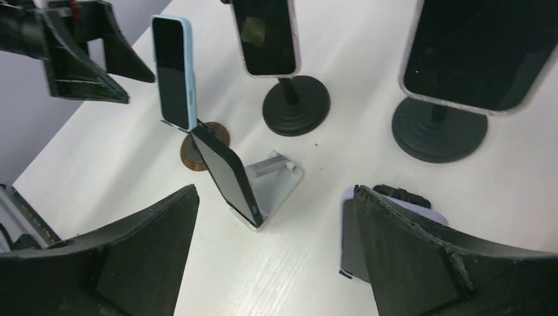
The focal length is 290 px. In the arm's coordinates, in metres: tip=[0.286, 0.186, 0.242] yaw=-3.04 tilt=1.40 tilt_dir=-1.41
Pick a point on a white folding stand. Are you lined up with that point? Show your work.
White folding stand: at (285, 174)
Going straight down, the gripper lands at: (335, 261)
Error right in the image ≈ -0.059 m
Error up in the image ≈ 0.125 m
Image right, in the arm's axes = (cos(yaw), sin(yaw)) = (cos(-3.04), sin(-3.04)) = (-0.995, -0.101)
Image up, in the arm's axes = (-sin(yaw), cos(yaw)) = (0.101, -0.995)
Move = error right × image right + error up × image up = -0.059 × (-0.995, -0.101) + 0.125 × (0.101, -0.995) = (0.071, -0.118) m
New position = tip + move = (0.286, 0.186) + (0.071, -0.118) = (0.357, 0.068) m
Length of the move = √(0.071² + (-0.118)²) = 0.138 m
Lined up (within 0.02 m)? 0.138 ≥ 0.02, so no
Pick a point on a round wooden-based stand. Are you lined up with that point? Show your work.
Round wooden-based stand: at (191, 156)
Going straight down, the gripper lands at: (335, 261)
Error right in the image ≈ -0.222 m
Error up in the image ≈ 0.178 m
Image right, in the arm's axes = (cos(yaw), sin(yaw)) = (cos(-3.04), sin(-3.04)) = (-0.995, -0.101)
Image up, in the arm's axes = (-sin(yaw), cos(yaw)) = (0.101, -0.995)
Move = error right × image right + error up × image up = -0.222 × (-0.995, -0.101) + 0.178 × (0.101, -0.995) = (0.239, -0.155) m
New position = tip + move = (0.286, 0.186) + (0.239, -0.155) = (0.525, 0.031) m
Length of the move = √(0.239² + (-0.155)²) = 0.285 m
Lined up (within 0.02 m)? 0.285 ≥ 0.02, so no
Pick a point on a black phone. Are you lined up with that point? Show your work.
Black phone: at (264, 16)
Going straight down, the gripper lands at: (335, 261)
Error right in the image ≈ -0.028 m
Error up in the image ≈ 0.224 m
Image right, in the arm's axes = (cos(yaw), sin(yaw)) = (cos(-3.04), sin(-3.04)) = (-0.995, -0.101)
Image up, in the arm's axes = (-sin(yaw), cos(yaw)) = (0.101, -0.995)
Move = error right × image right + error up × image up = -0.028 × (-0.995, -0.101) + 0.224 × (0.101, -0.995) = (0.050, -0.220) m
New position = tip + move = (0.286, 0.186) + (0.050, -0.220) = (0.336, -0.034) m
Length of the move = √(0.050² + (-0.220)²) = 0.226 m
Lined up (within 0.02 m)? 0.226 ≥ 0.02, so no
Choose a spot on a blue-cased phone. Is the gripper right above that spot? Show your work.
Blue-cased phone: at (171, 27)
Going straight down, the gripper lands at: (335, 261)
Error right in the image ≈ -0.154 m
Error up in the image ≈ 0.259 m
Image right, in the arm's axes = (cos(yaw), sin(yaw)) = (cos(-3.04), sin(-3.04)) = (-0.995, -0.101)
Image up, in the arm's axes = (-sin(yaw), cos(yaw)) = (0.101, -0.995)
Move = error right × image right + error up × image up = -0.154 × (-0.995, -0.101) + 0.259 × (0.101, -0.995) = (0.179, -0.242) m
New position = tip + move = (0.286, 0.186) + (0.179, -0.242) = (0.465, -0.056) m
Length of the move = √(0.179² + (-0.242)²) = 0.301 m
Lined up (within 0.02 m)? 0.301 ≥ 0.02, so no
